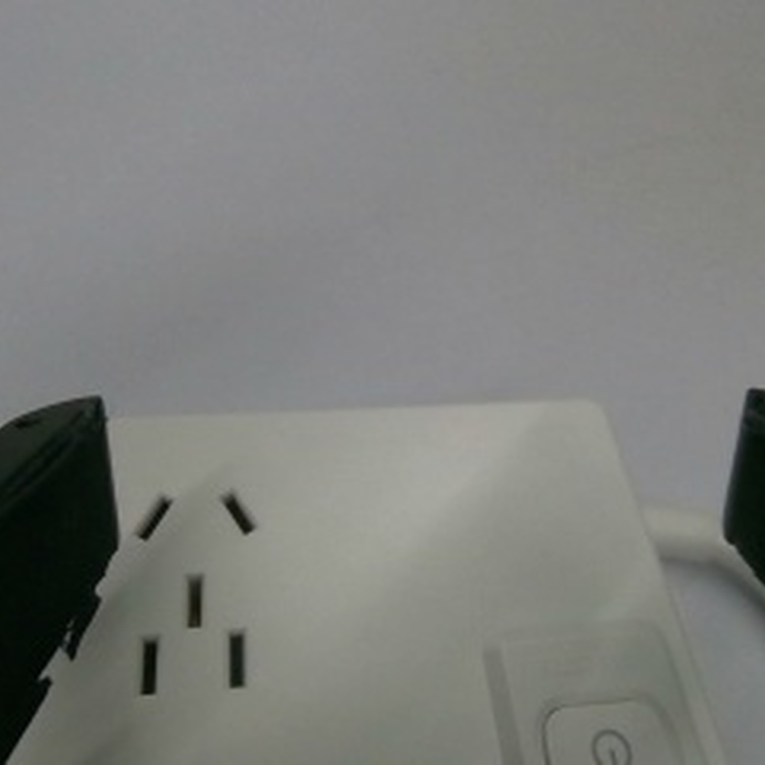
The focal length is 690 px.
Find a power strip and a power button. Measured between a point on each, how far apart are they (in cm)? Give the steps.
Power strip: pixel (387, 600), depth ≈ 10.9 cm
Power button: pixel (597, 734), depth ≈ 9.9 cm
Difference in the image plane ≈ 3.4 cm
Depth difference = 10.9 - 9.9 = 1.0 cm
Total distance = √(difference in the image plane² + depth difference²) = √(3.4² + 1.0²) = 3.5 cm
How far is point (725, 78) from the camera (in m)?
0.245
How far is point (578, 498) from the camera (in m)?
0.122
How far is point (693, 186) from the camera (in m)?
0.211
